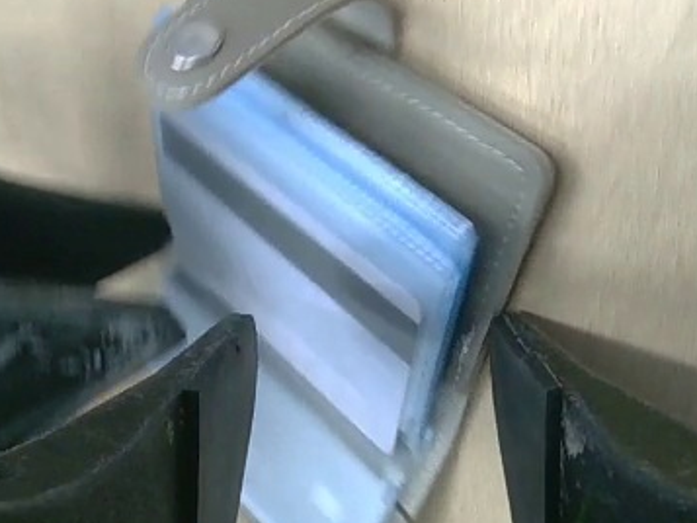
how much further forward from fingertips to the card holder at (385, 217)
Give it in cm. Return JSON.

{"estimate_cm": 1.2}

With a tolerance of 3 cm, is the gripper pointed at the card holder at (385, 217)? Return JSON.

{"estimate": true}

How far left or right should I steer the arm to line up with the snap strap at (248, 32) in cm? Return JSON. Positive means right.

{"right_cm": -2.0}

